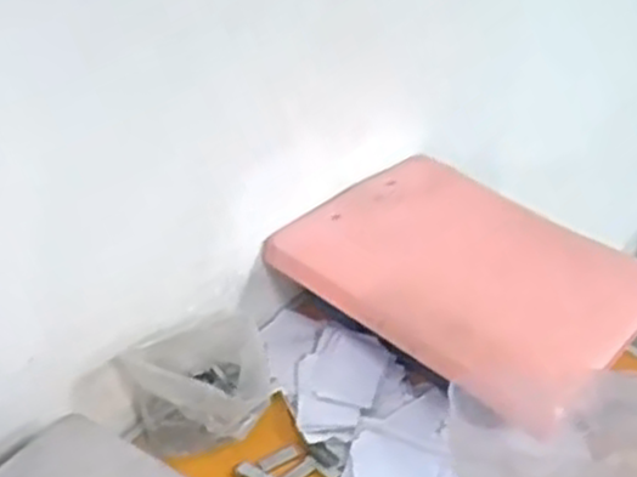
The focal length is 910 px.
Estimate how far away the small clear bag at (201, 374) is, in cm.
75.5
